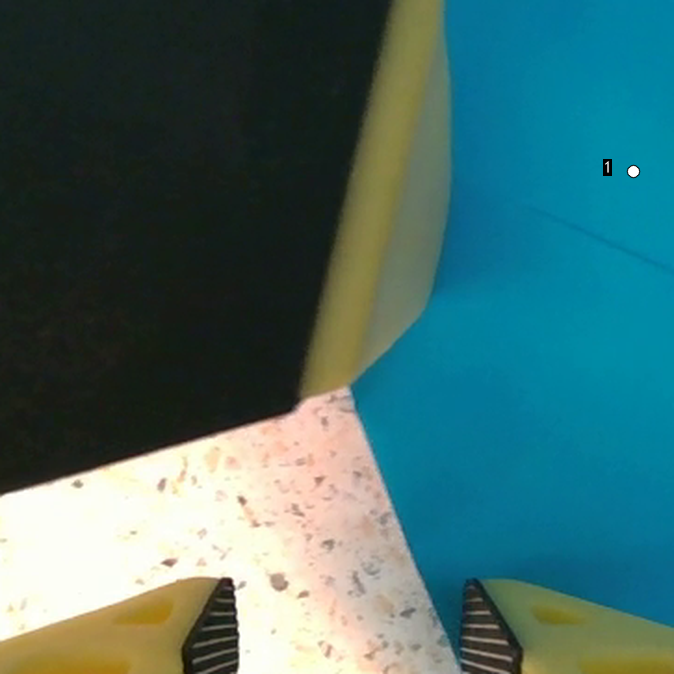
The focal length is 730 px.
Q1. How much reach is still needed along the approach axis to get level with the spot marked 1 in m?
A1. 0.071 metres

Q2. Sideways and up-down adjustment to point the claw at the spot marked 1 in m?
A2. right: 0.055 metres, then up: 0.041 metres

